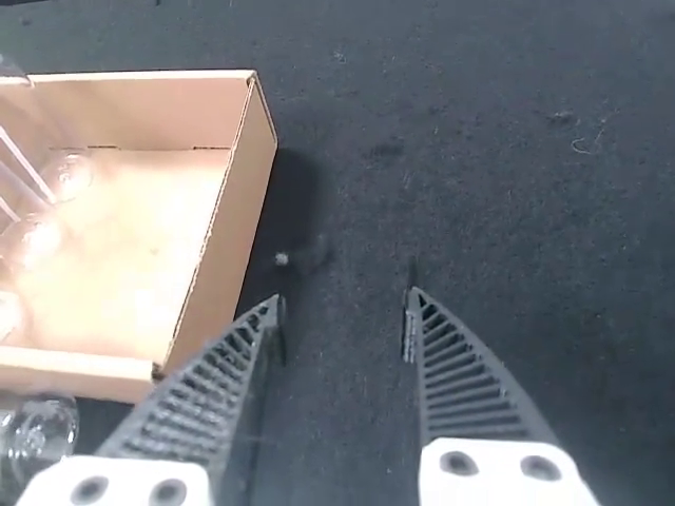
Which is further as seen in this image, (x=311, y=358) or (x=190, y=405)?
(x=311, y=358)

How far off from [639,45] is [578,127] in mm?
84

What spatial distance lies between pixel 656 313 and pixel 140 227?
0.271 m

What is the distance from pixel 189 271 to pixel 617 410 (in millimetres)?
214

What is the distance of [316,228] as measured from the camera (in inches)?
10.45

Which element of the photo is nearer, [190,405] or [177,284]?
[190,405]

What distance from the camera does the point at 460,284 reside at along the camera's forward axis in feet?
0.769

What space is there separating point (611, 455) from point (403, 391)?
0.276 feet

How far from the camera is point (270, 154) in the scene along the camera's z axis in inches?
11.27

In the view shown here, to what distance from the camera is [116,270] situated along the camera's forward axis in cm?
26.6

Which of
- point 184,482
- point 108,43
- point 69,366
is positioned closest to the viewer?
point 184,482

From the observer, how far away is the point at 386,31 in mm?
349

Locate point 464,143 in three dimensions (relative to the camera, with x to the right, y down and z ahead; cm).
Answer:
(7.0, -6.5, 28.1)

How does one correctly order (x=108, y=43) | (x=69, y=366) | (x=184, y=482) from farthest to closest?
(x=108, y=43)
(x=69, y=366)
(x=184, y=482)

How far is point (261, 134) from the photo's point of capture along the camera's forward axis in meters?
0.268

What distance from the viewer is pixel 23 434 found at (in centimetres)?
16.8

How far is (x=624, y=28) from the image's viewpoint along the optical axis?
31.3cm

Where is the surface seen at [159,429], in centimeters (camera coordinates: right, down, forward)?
(-3.4, 3.2, 8.6)

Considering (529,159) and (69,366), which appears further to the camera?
(529,159)

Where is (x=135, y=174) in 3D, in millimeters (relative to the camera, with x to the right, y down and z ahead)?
(-133, -50, 302)

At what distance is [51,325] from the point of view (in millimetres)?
254

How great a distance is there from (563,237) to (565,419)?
0.089 metres

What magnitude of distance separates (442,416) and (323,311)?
0.150 metres
